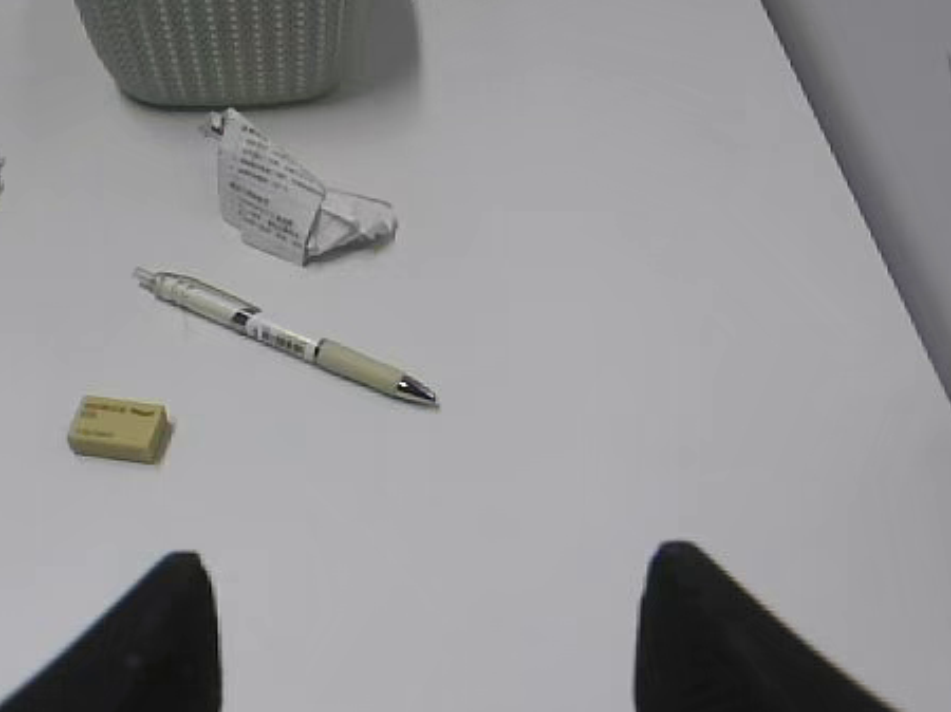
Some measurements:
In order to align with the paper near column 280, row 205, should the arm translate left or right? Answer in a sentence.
Compared with the jaws, the paper near column 280, row 205 is off to the left.
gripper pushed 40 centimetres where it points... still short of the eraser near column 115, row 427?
nope
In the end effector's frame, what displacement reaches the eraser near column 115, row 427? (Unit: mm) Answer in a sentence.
Using the gripper's own axes, the move from the fingertips to the eraser near column 115, row 427 is 118 millimetres to the left, 97 millimetres down and 261 millimetres forward.
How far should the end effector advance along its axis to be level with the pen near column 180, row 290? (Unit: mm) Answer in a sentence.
The forward offset of the pen near column 180, row 290 from the gripper's fingertips along the tool axis is 330 millimetres.
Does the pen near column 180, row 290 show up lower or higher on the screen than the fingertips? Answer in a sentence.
In the picture, the pen near column 180, row 290 appears higher than the fingertips.
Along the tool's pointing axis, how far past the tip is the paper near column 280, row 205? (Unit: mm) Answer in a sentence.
The gripper's remaining advance to be level with the paper near column 280, row 205 is 357 millimetres.
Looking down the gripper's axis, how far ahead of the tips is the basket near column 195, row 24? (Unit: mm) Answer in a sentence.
The gripper's remaining advance to be level with the basket near column 195, row 24 is 418 millimetres.
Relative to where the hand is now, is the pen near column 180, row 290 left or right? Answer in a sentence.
The pen near column 180, row 290 lies to the gripper's left.
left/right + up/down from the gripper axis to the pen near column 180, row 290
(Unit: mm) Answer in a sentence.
The alignment correction needed for the pen near column 180, row 290 in gripper coordinates is 103 millimetres to the left and 65 millimetres down.
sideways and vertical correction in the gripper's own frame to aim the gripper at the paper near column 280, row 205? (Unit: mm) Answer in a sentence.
Aligning the claw with the paper near column 280, row 205 in the tool frame takes 62 millimetres to the left and 35 millimetres down.
